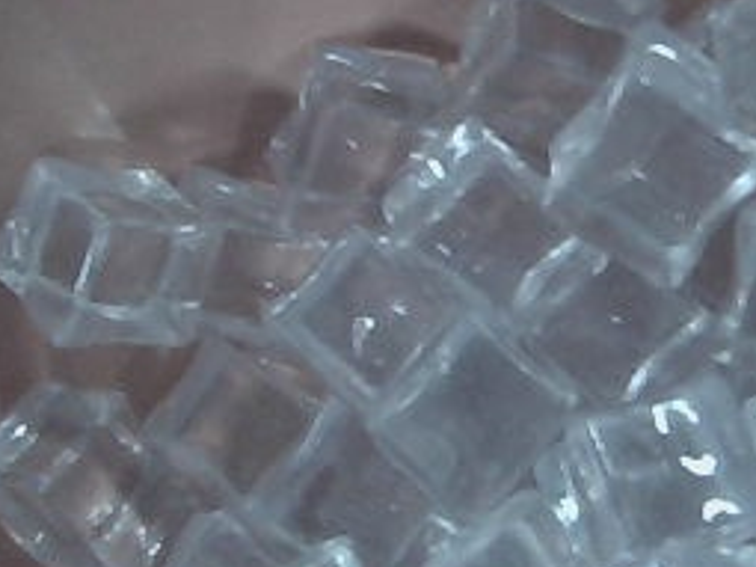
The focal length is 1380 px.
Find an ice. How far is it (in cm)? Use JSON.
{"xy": [653, 161], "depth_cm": 18.1}
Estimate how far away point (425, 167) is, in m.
0.190
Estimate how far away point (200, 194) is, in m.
0.197
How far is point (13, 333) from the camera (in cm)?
19.0
